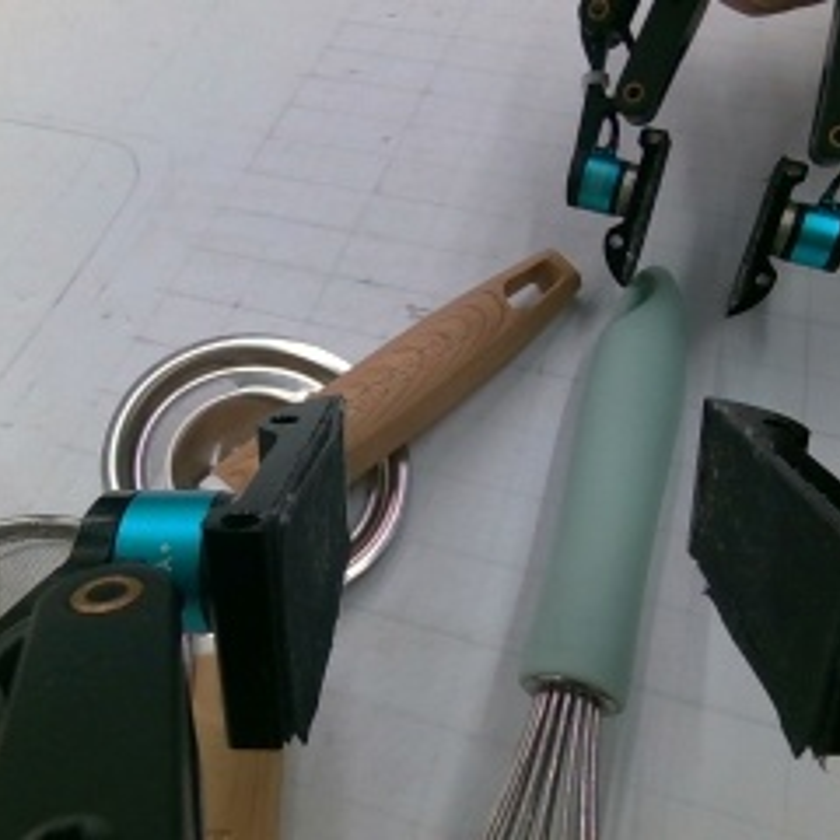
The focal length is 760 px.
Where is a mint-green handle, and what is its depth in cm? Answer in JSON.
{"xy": [586, 628], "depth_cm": 14.7}
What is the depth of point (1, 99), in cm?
29.2
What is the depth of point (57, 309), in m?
0.232
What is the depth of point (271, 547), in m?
0.073
